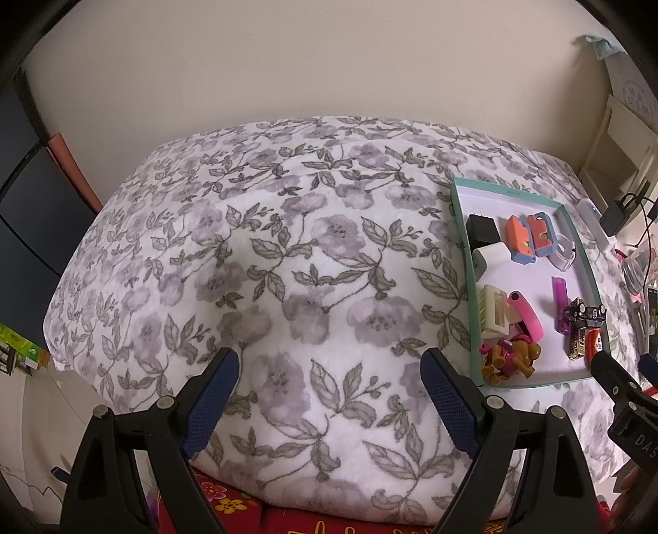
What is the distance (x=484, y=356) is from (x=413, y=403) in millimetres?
81

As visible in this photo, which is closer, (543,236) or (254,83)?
(543,236)

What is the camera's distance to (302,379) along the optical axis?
9.32 inches

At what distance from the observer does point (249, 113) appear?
550 mm

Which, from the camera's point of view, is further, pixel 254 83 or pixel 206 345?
pixel 254 83

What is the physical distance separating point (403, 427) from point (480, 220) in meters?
0.263

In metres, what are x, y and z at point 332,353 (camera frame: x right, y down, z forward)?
(0.004, 0.072, 0.248)

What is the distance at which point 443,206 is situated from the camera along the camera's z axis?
1.097 ft

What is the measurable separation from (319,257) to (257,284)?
0.272 feet

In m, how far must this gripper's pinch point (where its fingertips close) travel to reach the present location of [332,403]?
0.123

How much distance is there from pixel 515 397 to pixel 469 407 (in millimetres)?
211

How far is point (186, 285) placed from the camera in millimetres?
311

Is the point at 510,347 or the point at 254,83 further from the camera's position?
the point at 254,83

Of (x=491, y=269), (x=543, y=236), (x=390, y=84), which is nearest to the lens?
(x=491, y=269)

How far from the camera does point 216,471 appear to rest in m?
0.188

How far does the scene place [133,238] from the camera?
0.387 m

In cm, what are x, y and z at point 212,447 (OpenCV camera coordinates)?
(-12.0, 17.3, 20.2)

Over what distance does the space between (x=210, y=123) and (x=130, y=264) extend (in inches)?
19.69

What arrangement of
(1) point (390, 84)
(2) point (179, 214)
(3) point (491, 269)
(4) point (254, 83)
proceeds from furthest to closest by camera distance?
(4) point (254, 83)
(1) point (390, 84)
(2) point (179, 214)
(3) point (491, 269)

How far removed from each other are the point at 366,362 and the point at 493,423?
0.185 metres

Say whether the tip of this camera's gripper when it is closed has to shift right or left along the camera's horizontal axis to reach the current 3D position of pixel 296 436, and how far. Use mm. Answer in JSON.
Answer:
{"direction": "left", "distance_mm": 30}

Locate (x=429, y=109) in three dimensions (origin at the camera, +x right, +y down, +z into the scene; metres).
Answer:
(0.236, -0.402, 0.452)

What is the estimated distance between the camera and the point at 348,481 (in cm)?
17.9

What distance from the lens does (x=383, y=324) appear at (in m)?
0.258

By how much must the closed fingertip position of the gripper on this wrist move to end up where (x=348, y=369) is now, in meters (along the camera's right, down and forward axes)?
(0.020, 0.052, 0.107)

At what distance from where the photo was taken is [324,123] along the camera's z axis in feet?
1.631

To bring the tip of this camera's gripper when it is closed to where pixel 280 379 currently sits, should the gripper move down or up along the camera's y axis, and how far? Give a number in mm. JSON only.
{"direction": "down", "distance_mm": 63}
